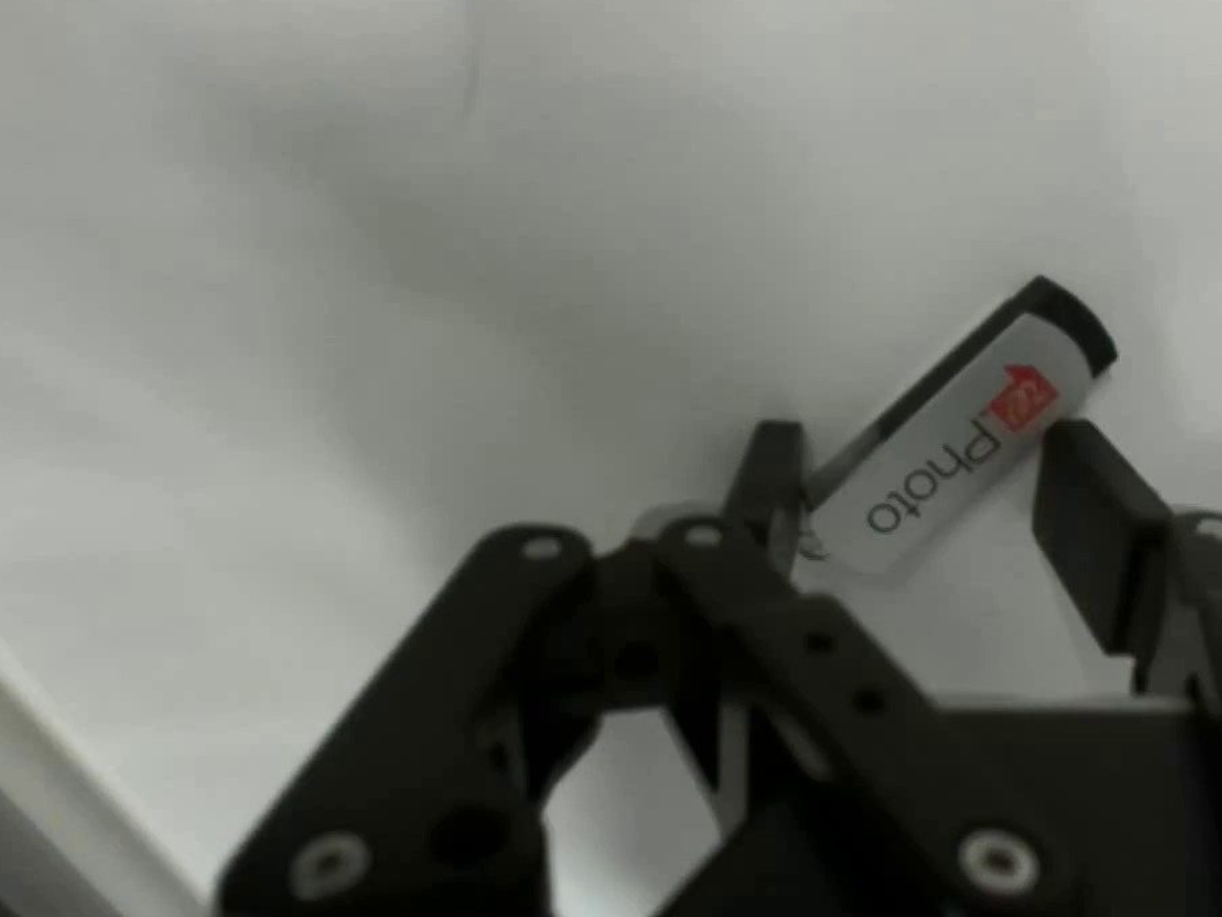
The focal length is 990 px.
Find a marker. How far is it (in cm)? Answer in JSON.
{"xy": [949, 445], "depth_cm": 16.5}
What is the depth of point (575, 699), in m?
0.099
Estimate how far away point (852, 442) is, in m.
0.169
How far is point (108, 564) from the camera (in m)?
0.167
